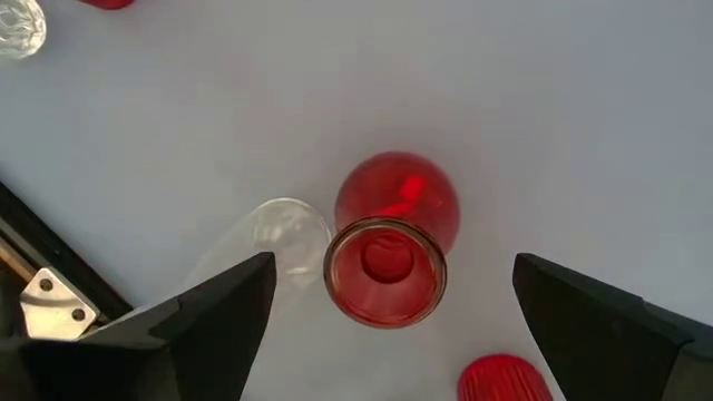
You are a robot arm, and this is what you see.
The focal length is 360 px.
Would moving the gripper 7.3 in in its pointing direction leave it still before the red vase near [384, 187]? (yes/no)
=> No
